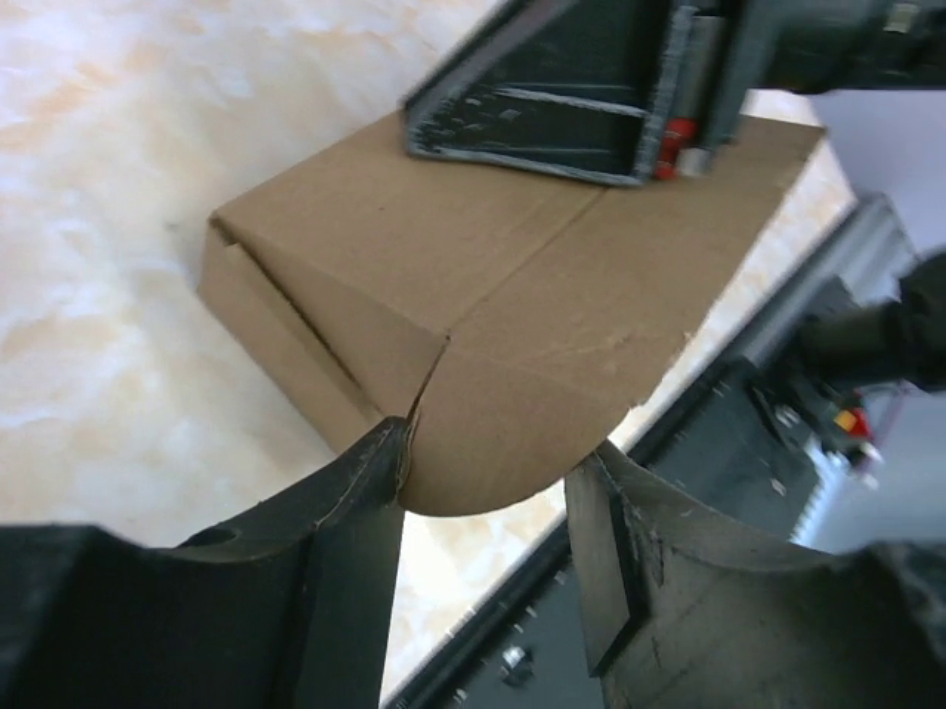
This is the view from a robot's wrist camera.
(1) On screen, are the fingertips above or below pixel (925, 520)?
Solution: above
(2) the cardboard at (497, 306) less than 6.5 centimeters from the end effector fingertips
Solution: yes
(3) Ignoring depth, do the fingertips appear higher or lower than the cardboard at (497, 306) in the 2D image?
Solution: lower
